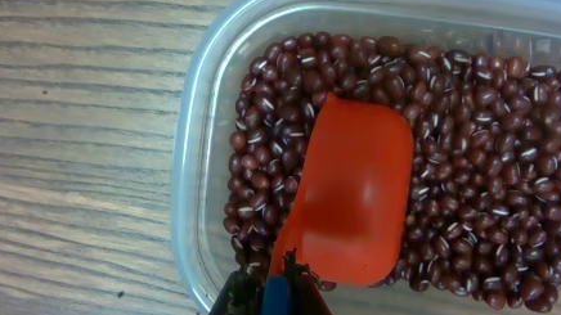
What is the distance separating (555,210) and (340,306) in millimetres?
101

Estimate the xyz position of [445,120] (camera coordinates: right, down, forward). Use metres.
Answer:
(0.060, -0.014, 0.150)

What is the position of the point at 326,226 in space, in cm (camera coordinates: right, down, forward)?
(1.4, 2.1, 12.6)

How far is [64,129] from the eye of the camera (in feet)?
0.633

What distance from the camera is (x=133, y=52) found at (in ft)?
0.616

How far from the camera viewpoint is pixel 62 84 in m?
0.190

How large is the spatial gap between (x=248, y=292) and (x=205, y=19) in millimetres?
139

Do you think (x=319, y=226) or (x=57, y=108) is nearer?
(x=319, y=226)

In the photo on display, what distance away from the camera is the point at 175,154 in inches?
6.55

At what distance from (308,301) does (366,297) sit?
132 mm

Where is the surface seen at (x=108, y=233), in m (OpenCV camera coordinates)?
(-0.081, 0.036, 0.199)

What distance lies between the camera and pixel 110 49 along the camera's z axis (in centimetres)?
18.8

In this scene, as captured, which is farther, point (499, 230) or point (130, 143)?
point (130, 143)

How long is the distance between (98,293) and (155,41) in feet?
0.403

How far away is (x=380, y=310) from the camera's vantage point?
0.649 ft

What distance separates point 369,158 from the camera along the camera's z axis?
0.427 feet

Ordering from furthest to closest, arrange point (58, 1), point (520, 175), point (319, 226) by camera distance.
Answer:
point (58, 1), point (520, 175), point (319, 226)

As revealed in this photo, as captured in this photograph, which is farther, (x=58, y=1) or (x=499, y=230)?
(x=58, y=1)

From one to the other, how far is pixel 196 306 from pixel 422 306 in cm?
10.7

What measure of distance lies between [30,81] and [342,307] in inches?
7.05

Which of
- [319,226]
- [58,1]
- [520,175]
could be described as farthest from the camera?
[58,1]

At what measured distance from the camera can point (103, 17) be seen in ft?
0.610

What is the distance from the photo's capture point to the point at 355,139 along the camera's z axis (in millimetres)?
132
